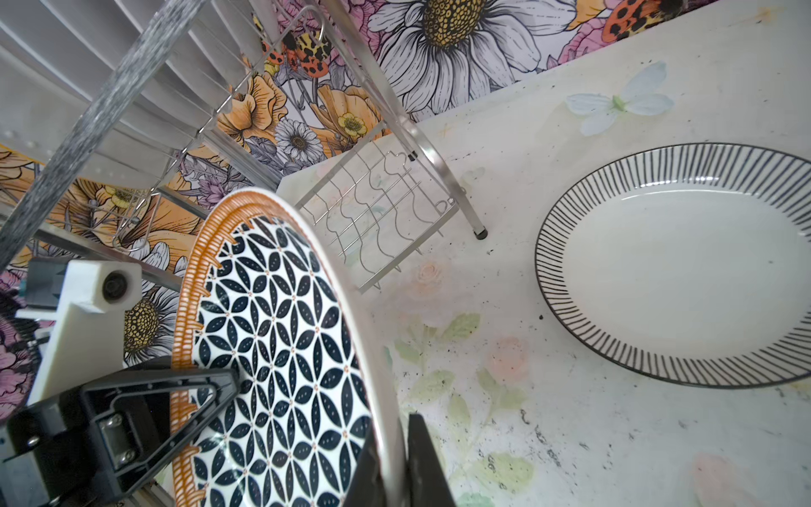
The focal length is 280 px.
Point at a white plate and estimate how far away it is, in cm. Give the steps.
Position in the image: (674, 247)
Edge pixels: (673, 146), (673, 381)
Apparent size = 381 - 146 = 235 px
True size ≈ 21.2 cm
Distance = focal length · true size / apparent size = 280 · 21.2 / 235 = 25.3 cm
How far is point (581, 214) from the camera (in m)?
0.327
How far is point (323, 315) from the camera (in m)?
0.148
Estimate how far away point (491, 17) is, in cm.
42.2
